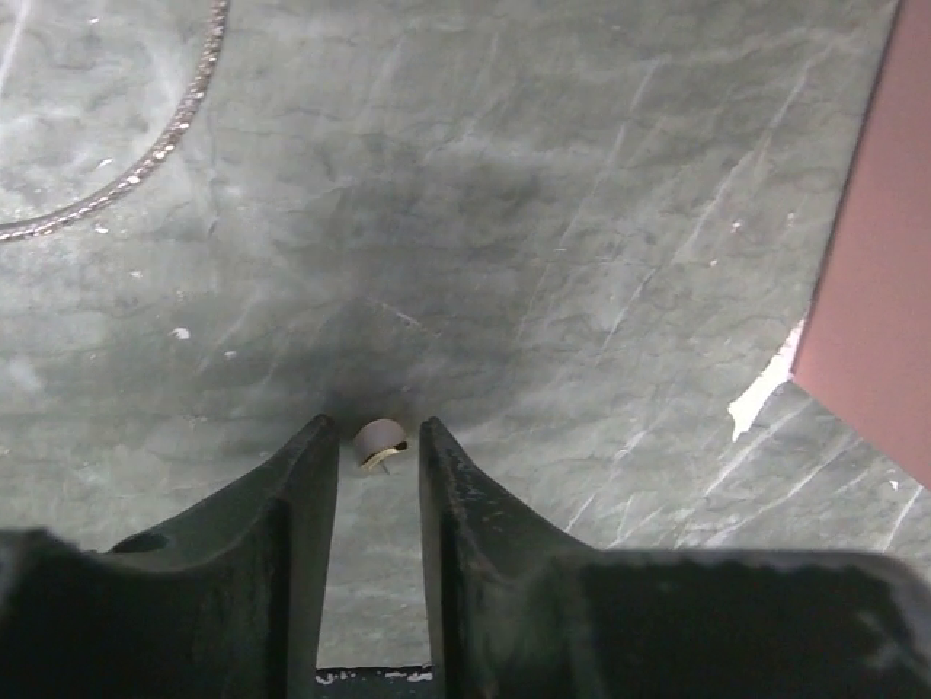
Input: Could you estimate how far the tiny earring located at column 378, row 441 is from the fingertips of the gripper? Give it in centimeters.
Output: about 0.4 cm
